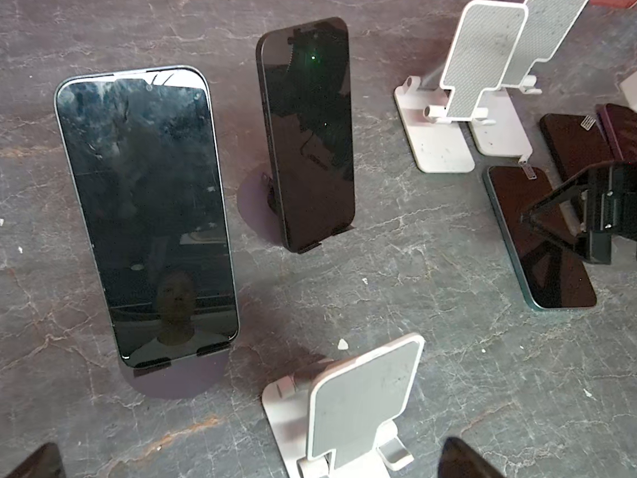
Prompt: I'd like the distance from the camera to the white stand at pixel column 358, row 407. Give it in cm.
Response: 19.9 cm

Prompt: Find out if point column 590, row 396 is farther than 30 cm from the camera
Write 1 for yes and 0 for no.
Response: 1

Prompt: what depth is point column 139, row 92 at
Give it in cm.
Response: 16.5 cm

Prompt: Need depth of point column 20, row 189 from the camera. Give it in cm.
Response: 27.9 cm

